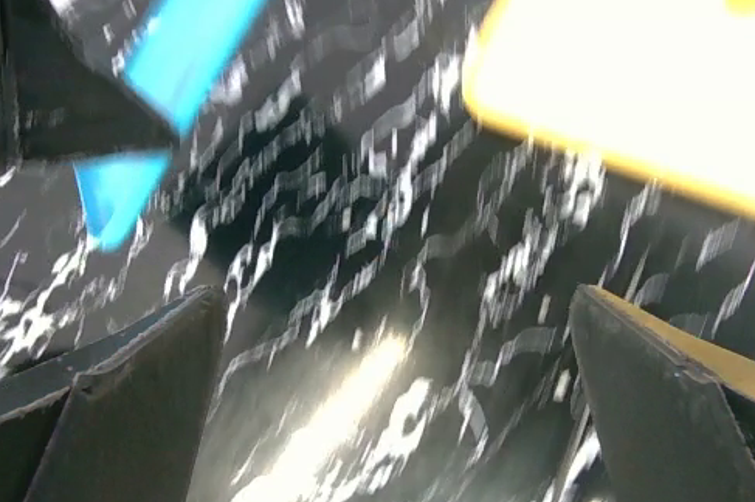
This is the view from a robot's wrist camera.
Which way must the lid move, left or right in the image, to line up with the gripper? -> right
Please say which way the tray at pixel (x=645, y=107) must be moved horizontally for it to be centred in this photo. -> left
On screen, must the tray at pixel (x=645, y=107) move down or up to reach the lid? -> up
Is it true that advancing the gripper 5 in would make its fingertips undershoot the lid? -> yes
